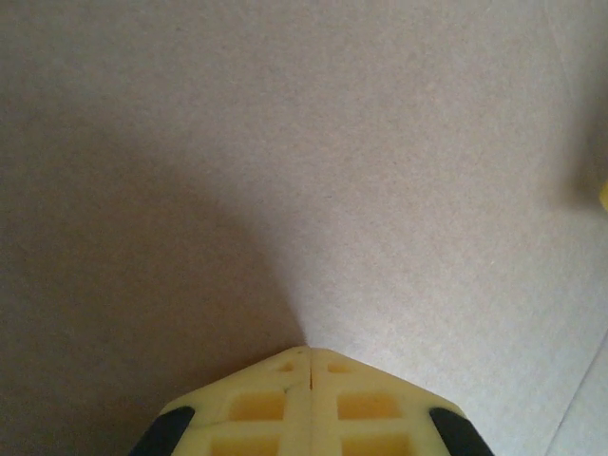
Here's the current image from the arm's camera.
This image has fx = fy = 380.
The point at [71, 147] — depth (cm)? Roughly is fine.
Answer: 6 centimeters or so.
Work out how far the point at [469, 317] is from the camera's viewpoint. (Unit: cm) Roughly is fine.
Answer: 14 centimeters.
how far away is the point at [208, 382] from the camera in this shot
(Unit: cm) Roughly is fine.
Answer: Estimated at 8 centimeters.
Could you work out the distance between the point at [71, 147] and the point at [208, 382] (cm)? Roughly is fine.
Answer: Estimated: 6 centimeters.
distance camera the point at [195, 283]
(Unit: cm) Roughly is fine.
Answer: I'd estimate 8 centimeters.
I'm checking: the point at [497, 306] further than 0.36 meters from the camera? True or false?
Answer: false
